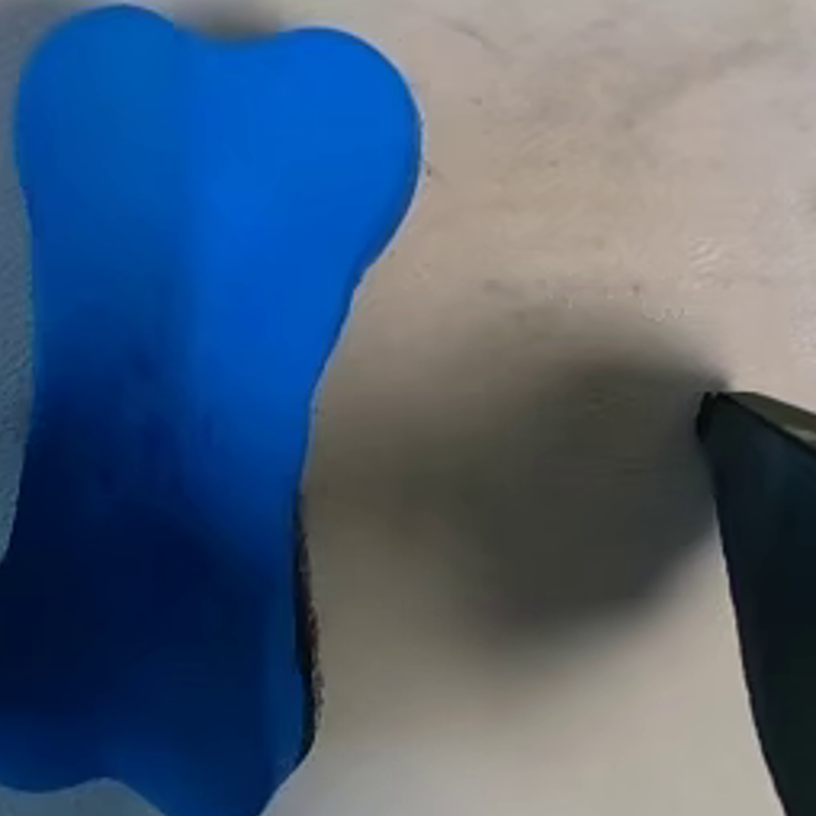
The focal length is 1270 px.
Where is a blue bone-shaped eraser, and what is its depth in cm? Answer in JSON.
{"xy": [181, 406], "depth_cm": 11.4}
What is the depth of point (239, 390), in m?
0.11
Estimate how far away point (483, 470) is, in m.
0.13
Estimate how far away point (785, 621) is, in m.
0.10
